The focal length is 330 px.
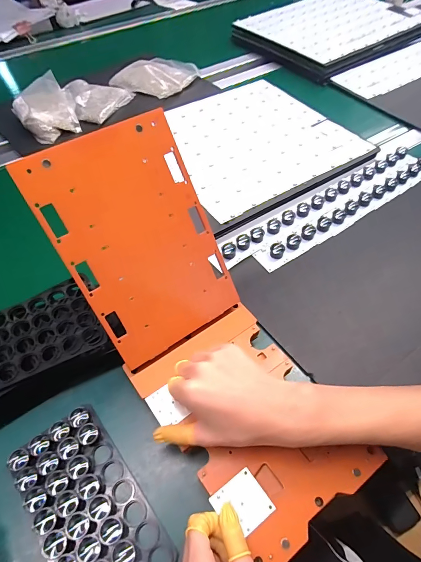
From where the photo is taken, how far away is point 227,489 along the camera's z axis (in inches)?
11.99

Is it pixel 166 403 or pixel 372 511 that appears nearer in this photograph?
pixel 166 403

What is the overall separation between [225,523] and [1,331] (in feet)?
1.037

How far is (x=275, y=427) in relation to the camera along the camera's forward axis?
0.908 feet

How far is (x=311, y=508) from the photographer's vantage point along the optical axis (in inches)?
11.57

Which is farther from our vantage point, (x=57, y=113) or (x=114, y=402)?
(x=57, y=113)

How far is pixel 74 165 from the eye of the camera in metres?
0.318

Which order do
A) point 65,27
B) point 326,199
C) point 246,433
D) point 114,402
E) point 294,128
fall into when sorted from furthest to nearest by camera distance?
point 65,27 → point 294,128 → point 326,199 → point 114,402 → point 246,433

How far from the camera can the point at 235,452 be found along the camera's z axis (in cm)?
32.6

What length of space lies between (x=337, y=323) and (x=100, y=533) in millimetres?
362

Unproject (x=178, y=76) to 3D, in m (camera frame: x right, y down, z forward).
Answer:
(-0.078, -0.495, 0.841)

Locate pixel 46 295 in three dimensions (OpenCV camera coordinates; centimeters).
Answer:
(-20.7, 2.0, 41.3)

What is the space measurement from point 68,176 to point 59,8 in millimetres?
1129

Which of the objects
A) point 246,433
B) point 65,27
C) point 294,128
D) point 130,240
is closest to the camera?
point 246,433

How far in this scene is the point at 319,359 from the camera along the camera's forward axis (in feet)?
1.356

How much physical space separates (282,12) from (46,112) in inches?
31.26

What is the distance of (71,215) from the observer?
1.060 ft

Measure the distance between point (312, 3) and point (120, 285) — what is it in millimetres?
1197

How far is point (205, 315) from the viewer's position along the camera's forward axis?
15.87 inches

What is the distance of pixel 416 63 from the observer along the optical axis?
903mm

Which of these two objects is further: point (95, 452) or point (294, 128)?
point (294, 128)

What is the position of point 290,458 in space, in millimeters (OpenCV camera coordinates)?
(81, 181, 321)

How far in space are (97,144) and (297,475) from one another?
37.7cm
